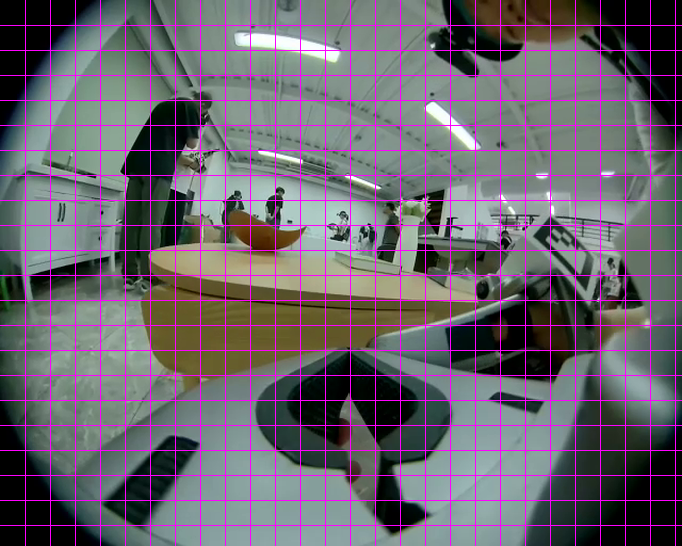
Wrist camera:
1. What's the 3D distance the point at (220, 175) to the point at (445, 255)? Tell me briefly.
Straight line: 5.3 meters.
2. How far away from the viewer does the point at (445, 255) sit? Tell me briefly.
1.3 meters, roughly.
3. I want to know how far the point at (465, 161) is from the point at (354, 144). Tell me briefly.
About 2.5 meters, straight-line.
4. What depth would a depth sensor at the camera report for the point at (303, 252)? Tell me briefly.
1.7 meters or so.
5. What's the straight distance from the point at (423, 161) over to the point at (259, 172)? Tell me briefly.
Somewhere around 4.6 meters.
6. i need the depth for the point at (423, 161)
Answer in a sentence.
The camera is 3.1 meters from the point at (423, 161).
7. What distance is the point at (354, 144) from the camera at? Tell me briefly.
3.1 meters.
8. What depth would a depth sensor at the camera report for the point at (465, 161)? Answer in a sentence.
It's about 2.6 meters away.
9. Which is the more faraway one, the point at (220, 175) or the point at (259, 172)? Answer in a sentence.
The point at (259, 172) lies farther out.
